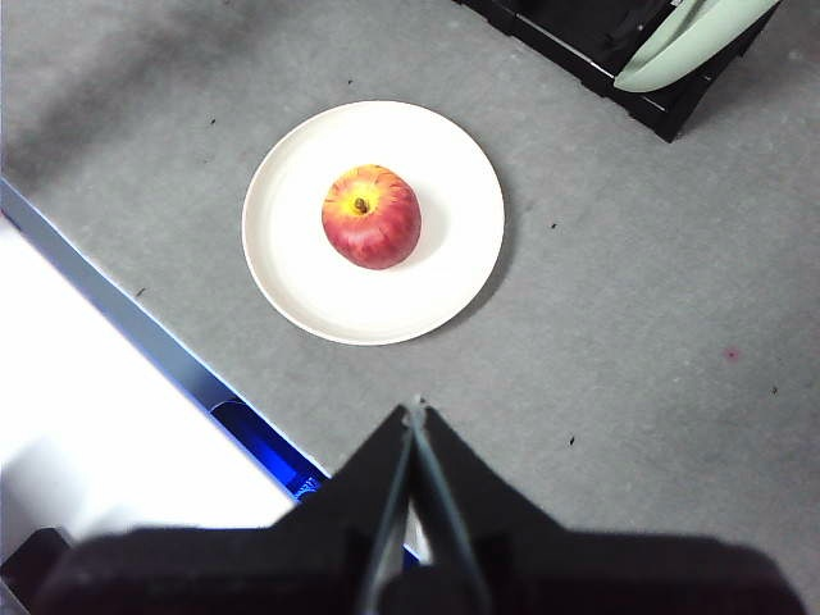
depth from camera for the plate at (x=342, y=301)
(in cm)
44.3cm

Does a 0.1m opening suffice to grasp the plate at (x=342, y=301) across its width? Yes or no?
no

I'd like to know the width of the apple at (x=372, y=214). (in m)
0.074m

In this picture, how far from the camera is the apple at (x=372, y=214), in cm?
39.5cm

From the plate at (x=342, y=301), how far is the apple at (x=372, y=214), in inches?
3.2in

